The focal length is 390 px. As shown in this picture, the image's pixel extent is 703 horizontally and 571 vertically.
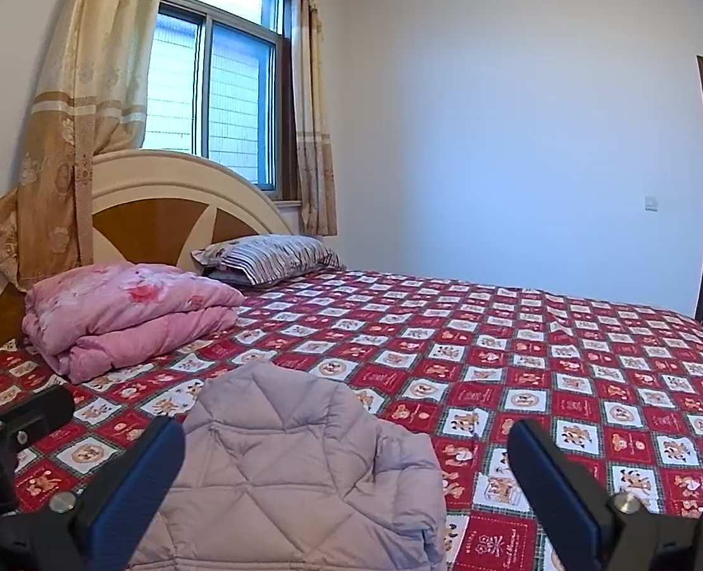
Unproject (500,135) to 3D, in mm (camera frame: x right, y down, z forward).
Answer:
(891, -905, 2080)

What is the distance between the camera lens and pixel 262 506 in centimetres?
27.0

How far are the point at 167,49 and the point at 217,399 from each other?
1.661m

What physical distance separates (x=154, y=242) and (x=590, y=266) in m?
2.265

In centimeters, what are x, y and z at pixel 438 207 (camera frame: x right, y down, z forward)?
(54.0, -48.9, 233.3)

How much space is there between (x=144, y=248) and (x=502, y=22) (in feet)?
7.789

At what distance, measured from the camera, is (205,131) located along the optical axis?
1601mm

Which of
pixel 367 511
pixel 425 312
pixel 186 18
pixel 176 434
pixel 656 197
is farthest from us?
pixel 656 197

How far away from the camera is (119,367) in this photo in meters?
0.704

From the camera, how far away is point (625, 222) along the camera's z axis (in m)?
1.861

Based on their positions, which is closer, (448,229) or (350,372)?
(350,372)

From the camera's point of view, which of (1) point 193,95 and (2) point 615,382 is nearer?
(2) point 615,382

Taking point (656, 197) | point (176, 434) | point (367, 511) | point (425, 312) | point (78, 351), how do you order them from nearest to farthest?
point (176, 434) → point (367, 511) → point (78, 351) → point (425, 312) → point (656, 197)

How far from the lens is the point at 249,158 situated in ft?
6.572

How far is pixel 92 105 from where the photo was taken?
0.920 meters

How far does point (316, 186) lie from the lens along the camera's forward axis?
2.151m

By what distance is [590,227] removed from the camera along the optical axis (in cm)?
196.7

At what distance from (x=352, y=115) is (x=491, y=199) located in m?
1.054

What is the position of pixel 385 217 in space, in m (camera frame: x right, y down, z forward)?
(0.221, -0.439, 2.485)

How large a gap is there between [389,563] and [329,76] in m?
2.508

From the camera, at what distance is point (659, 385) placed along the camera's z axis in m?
0.617

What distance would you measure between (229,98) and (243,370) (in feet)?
5.773

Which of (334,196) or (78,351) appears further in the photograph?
(334,196)
